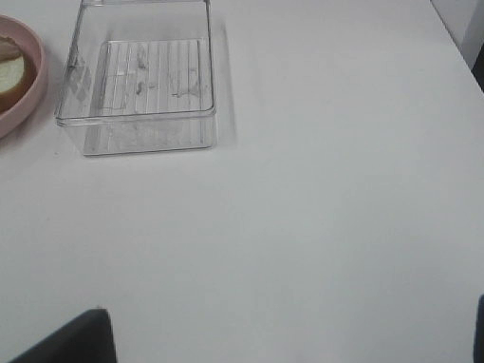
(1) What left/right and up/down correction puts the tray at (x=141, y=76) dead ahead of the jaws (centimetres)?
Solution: Jog 14.5cm to the left and 2.6cm up.
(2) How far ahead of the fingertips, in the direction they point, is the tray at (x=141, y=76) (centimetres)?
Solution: About 42.1cm, forward only.
